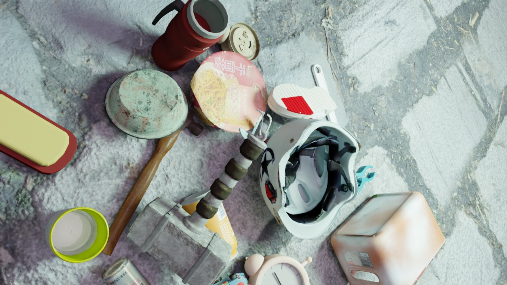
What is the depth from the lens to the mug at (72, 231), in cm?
58.7
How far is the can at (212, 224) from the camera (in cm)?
73.6
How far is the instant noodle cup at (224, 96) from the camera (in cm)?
80.4
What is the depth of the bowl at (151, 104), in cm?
69.5
